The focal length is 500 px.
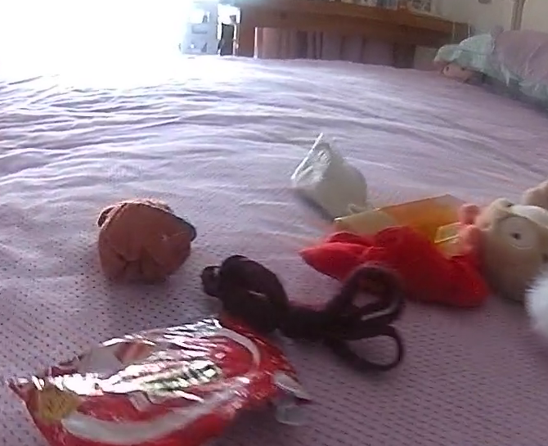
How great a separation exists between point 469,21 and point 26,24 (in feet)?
7.205

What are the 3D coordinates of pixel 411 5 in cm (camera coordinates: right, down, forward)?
(71.6, -115.5, 238.2)

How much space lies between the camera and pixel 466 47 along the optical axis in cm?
146.9

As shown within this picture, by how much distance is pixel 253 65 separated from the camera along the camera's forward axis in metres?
1.284

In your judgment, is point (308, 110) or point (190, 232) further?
point (308, 110)

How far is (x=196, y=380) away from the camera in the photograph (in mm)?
157

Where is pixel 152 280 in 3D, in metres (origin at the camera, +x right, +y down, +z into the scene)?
(-0.065, 0.030, 0.264)

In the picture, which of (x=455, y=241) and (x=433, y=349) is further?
(x=455, y=241)

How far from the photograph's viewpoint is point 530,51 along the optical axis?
1.273 metres

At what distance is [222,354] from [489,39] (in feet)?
5.084

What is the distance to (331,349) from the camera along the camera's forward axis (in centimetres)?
23.2

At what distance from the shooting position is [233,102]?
2.495 ft

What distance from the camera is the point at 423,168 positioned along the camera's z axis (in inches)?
21.48

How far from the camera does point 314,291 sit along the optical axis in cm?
27.3

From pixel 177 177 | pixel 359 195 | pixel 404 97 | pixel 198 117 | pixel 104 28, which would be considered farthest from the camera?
pixel 104 28

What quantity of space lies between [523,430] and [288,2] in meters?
2.063

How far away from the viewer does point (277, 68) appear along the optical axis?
1284 mm

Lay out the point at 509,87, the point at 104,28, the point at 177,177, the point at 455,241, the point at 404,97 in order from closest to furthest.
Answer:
the point at 455,241, the point at 177,177, the point at 404,97, the point at 509,87, the point at 104,28

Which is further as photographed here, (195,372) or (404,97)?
(404,97)

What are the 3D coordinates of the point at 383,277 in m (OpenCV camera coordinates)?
(0.052, 0.025, 0.233)

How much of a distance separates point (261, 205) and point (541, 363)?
0.734 feet

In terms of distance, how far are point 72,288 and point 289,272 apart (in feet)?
0.405

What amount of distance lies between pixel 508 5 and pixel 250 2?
107.6 cm
